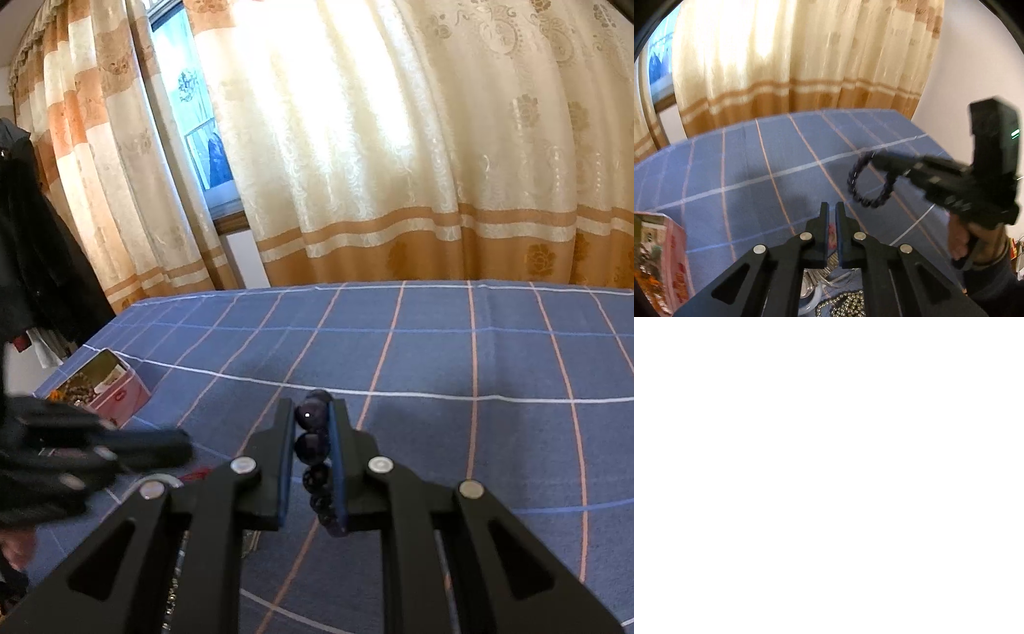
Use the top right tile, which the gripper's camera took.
For this image, determine the depth of the spot at column 722, row 207. Report lengths in cm. Digits only.
Answer: 18.1
Report the depth value at the spot at column 812, row 152. Report lengths in cm. Digits only.
Answer: 29.8
From the spot at column 812, row 152, how far is the spot at column 788, row 61 in cm? Digits only.
Answer: 50.3
Quick one: depth of the spot at column 788, row 61 in cm? Digits only.
Answer: 51.1
How far does the camera sit from the spot at column 943, row 195 in cm? Digits only.
Answer: 8.7
Which is farther away in this picture, the spot at column 756, row 223 or the spot at column 745, row 107?
Answer: spot at column 745, row 107
Given 60 cm, is the spot at column 916, row 85 nearer the camera than that?
Answer: No.
